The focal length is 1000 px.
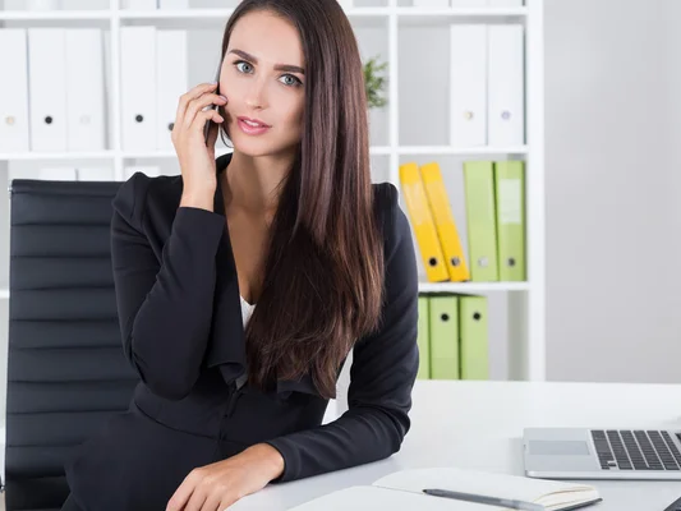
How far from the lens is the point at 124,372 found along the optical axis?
1744 millimetres

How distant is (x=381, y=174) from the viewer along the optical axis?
330 centimetres

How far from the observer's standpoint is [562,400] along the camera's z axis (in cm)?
167

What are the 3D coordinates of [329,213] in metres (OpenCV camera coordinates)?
(-0.02, -0.06, 1.50)

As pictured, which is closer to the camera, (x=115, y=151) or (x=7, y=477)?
(x=7, y=477)

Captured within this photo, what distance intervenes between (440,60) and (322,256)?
2.64m

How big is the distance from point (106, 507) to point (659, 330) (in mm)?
3160

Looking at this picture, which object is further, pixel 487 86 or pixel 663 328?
pixel 663 328

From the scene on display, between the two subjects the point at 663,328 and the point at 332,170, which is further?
the point at 663,328

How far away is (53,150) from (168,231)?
5.85 feet

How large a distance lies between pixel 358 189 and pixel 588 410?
50 centimetres

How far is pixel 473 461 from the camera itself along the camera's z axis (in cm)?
126

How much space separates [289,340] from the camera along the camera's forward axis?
1376 mm

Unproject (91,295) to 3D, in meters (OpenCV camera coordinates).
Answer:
(-0.43, 0.07, 1.74)

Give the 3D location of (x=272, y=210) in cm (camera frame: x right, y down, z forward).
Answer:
(-11, -7, 157)

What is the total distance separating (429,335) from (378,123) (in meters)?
0.90

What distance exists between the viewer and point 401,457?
4.31 feet

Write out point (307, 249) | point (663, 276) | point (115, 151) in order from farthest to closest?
1. point (663, 276)
2. point (115, 151)
3. point (307, 249)

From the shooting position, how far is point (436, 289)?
3129 millimetres

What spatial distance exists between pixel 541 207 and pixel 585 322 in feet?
3.72

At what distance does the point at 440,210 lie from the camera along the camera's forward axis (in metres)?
3.09

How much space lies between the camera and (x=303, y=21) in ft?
4.75

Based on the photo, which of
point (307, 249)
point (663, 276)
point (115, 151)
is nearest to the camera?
point (307, 249)
